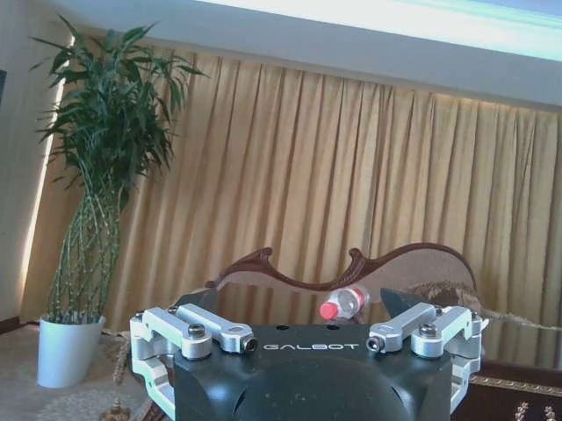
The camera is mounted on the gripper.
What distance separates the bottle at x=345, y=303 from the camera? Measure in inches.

28.3 in

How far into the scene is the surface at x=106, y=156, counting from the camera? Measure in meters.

1.927 m

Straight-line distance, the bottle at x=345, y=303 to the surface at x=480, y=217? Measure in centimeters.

257.3 cm

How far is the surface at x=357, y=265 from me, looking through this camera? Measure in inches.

86.8 in

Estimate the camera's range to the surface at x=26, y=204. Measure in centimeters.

252.5 cm

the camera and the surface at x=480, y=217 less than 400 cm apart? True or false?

True

